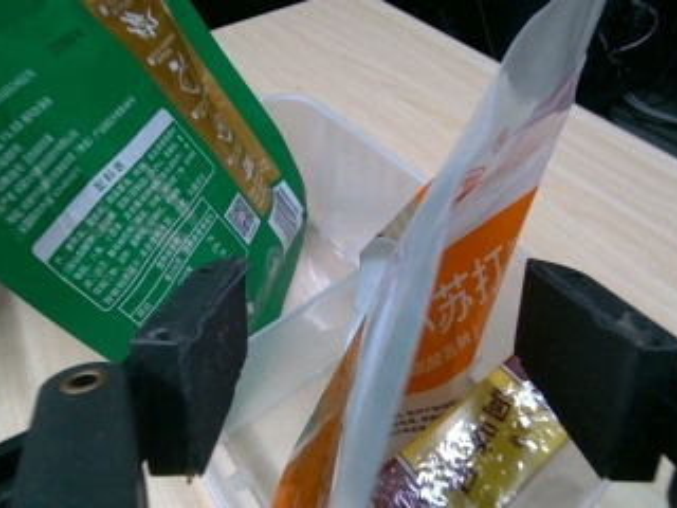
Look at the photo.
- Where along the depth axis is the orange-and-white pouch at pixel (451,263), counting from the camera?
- 4.6 inches.
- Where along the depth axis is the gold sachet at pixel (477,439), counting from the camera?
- 4.2 inches.
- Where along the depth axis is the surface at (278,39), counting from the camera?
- 19.7 inches.
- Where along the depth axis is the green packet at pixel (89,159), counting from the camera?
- 6.8 inches.
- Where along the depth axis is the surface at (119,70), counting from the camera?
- 7.4 inches.
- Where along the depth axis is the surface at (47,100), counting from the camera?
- 6.4 inches.
